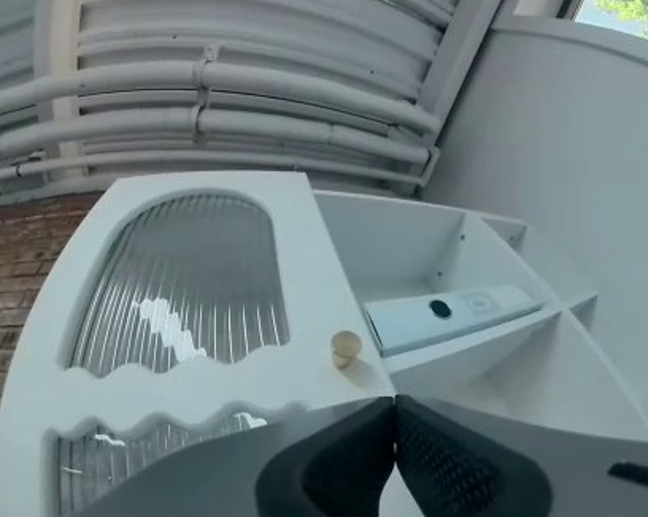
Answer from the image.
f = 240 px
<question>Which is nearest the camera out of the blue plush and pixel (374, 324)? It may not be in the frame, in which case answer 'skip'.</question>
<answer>skip</answer>
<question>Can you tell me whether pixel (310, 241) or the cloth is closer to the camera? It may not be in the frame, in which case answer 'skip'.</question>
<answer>skip</answer>
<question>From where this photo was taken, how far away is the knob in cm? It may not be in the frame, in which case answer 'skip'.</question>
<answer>~15.4 centimeters</answer>
